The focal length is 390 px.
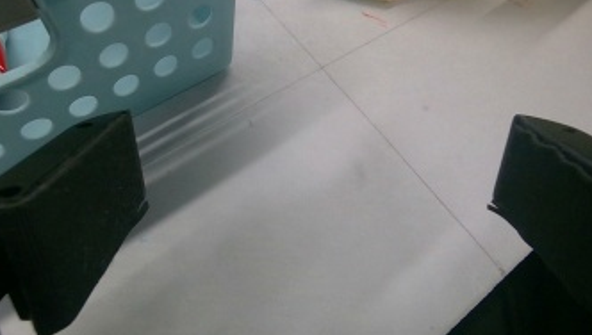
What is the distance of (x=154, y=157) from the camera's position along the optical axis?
144mm

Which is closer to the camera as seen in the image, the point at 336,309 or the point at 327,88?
the point at 336,309

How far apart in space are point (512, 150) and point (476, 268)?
74mm

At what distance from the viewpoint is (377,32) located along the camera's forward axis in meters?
0.183

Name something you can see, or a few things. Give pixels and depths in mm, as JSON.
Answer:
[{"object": "basket wall", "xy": [136, 49], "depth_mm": 118}]

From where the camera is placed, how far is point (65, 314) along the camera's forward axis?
66mm

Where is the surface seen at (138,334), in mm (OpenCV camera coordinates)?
(-49, 51, 118)

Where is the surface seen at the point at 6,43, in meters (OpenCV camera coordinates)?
(-0.111, -0.048, 0.146)

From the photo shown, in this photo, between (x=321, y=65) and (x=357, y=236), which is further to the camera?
(x=321, y=65)

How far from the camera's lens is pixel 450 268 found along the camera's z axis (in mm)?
139

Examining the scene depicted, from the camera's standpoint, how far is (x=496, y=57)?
0.186 meters

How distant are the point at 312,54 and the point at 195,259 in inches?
4.00

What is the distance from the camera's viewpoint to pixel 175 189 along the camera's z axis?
5.49 inches

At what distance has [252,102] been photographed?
0.159 metres

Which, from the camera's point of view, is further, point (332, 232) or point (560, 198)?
point (332, 232)

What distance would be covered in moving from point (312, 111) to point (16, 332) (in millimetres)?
124

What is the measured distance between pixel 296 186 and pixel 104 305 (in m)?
0.075

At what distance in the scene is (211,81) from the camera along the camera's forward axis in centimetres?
16.1
